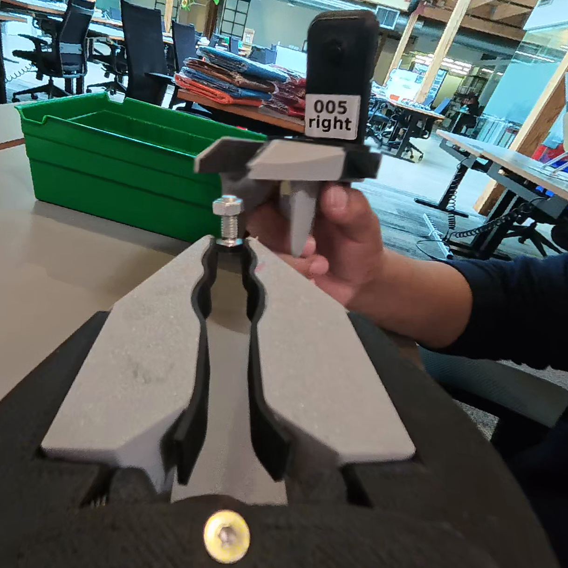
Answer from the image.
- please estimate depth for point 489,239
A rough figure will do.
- Roughly 120 in.
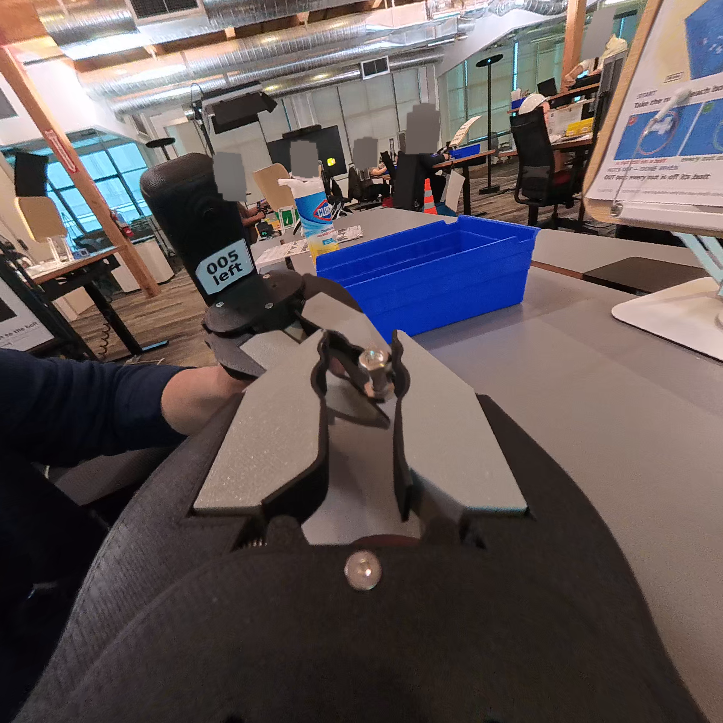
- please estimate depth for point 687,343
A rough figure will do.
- Roughly 12 in.
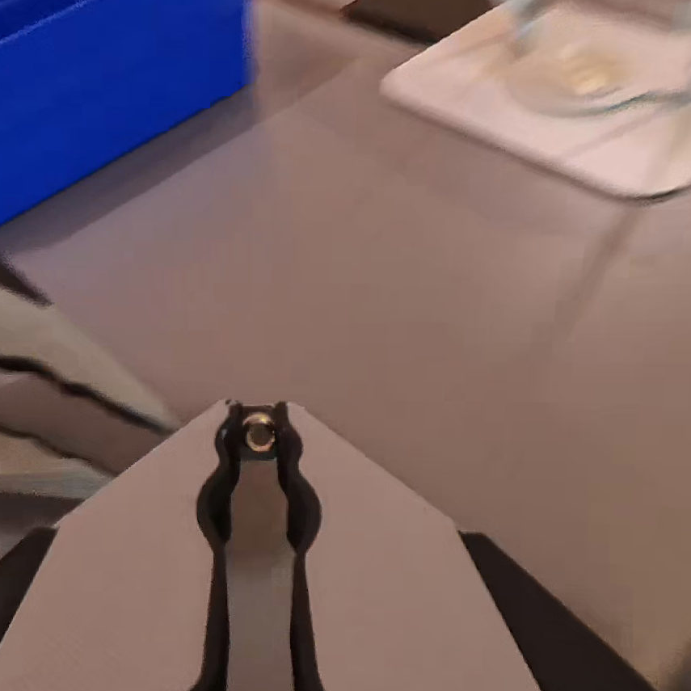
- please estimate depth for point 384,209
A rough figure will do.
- Roughly 17 in.
